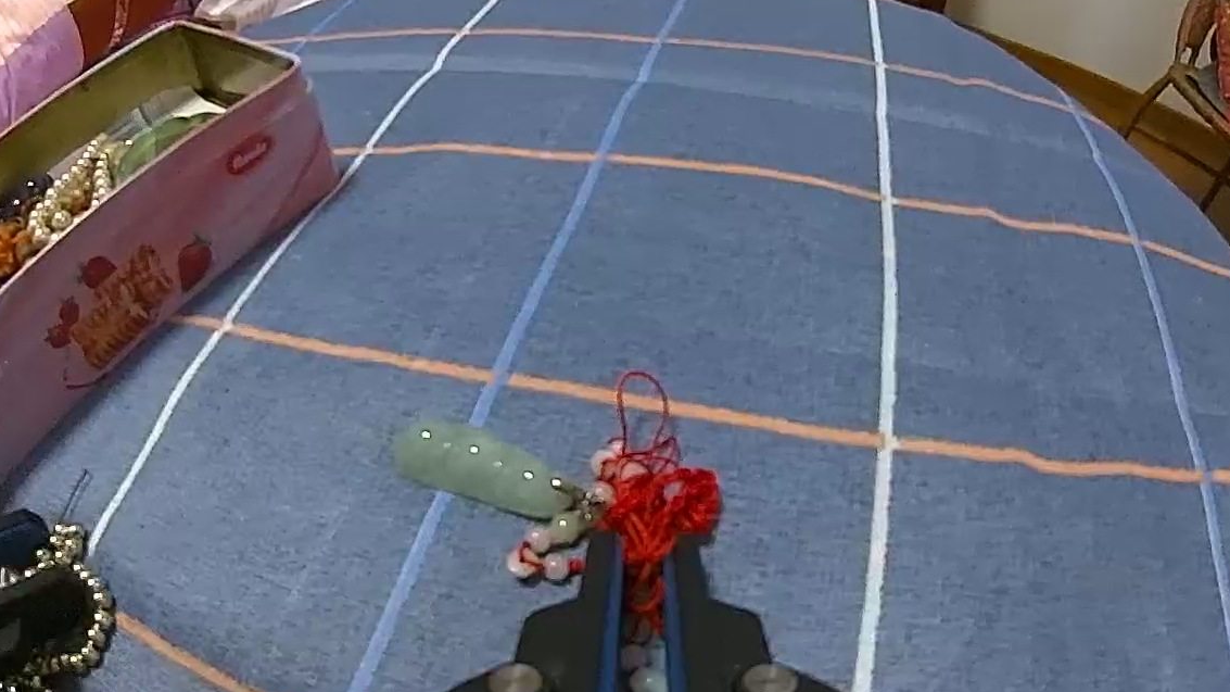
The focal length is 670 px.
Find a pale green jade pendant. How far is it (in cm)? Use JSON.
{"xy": [459, 460], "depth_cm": 14.0}
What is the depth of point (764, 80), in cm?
23.3
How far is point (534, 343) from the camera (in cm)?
16.3
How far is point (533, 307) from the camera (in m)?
0.170
